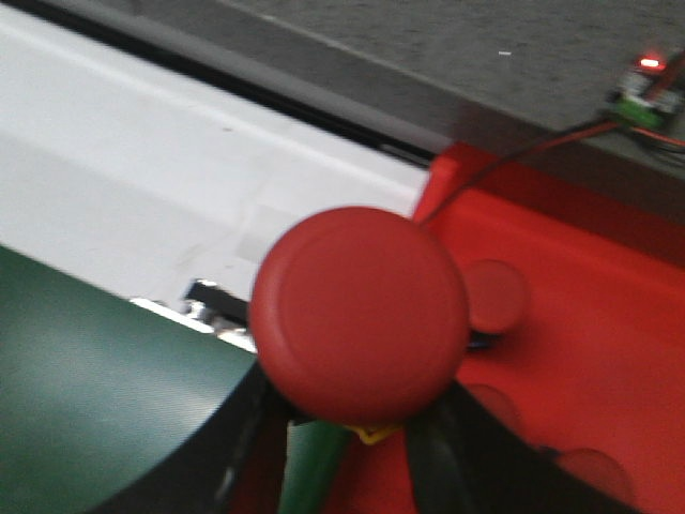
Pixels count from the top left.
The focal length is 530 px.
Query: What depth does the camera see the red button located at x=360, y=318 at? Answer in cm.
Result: 8.3 cm
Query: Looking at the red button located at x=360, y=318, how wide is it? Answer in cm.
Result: 3.5 cm
